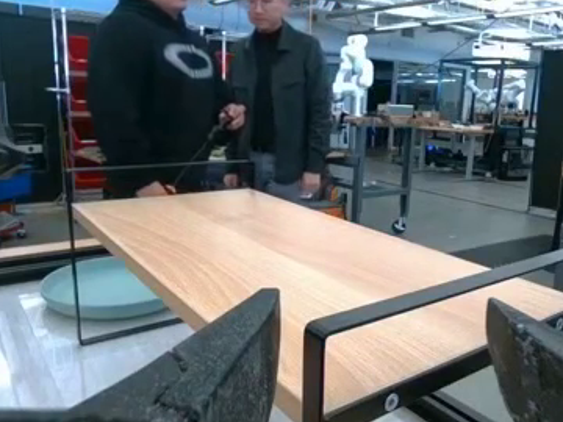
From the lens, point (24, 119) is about 410.7 centimetres away.
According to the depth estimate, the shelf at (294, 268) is 32.8 centimetres from the camera.
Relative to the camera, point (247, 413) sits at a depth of 8.2 centimetres.
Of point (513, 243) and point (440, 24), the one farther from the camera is point (440, 24).
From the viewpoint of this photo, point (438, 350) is 23.1 centimetres away.
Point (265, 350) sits 9.1 centimetres from the camera.
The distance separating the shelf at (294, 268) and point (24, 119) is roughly 433.2 centimetres.
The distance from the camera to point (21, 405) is 43.0 centimetres.
